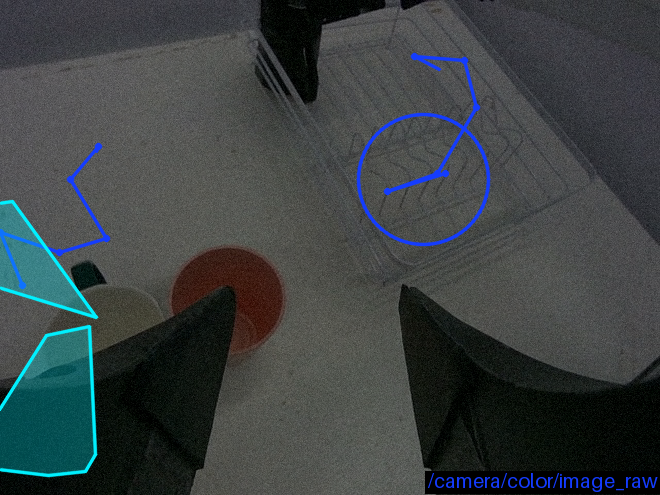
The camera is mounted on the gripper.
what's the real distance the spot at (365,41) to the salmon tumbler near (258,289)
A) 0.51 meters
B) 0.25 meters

A)

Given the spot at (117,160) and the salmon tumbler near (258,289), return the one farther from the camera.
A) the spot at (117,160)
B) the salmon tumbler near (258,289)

A)

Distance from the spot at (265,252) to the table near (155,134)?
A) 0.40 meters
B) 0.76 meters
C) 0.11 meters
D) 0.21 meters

D)

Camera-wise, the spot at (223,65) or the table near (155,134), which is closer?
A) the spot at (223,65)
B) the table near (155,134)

B)

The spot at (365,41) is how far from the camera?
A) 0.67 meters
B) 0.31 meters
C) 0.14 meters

A)

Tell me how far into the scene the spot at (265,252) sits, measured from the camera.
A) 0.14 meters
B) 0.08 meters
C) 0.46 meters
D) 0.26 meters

C)

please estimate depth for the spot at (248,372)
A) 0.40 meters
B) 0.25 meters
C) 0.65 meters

A)

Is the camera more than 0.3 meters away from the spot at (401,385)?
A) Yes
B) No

A)

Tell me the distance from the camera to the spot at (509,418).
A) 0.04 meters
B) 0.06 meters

B)

